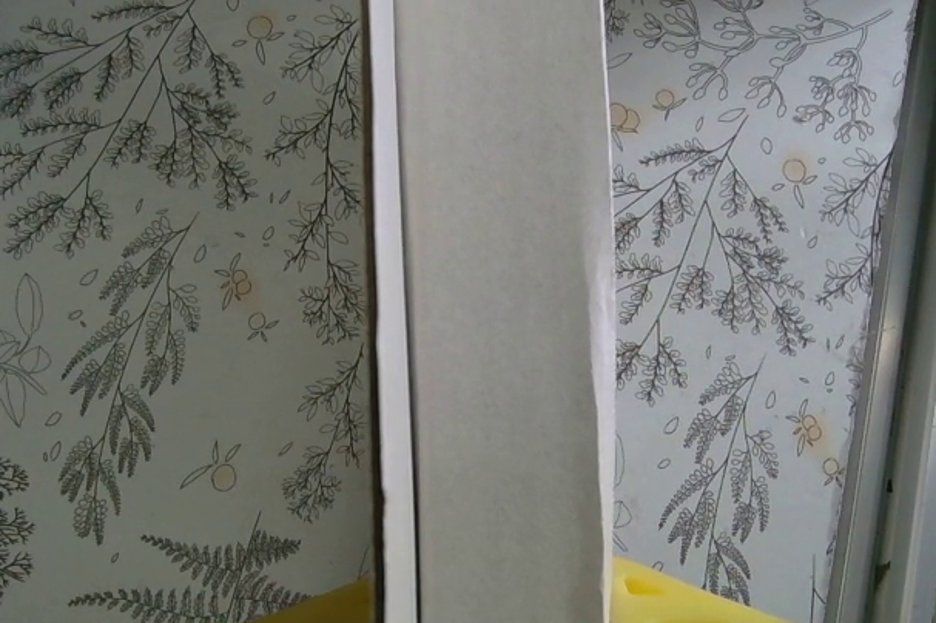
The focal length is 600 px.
What planar nudge makes the fingers point straight at the box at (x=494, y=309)? left by 0.2 cm, up by 4.8 cm
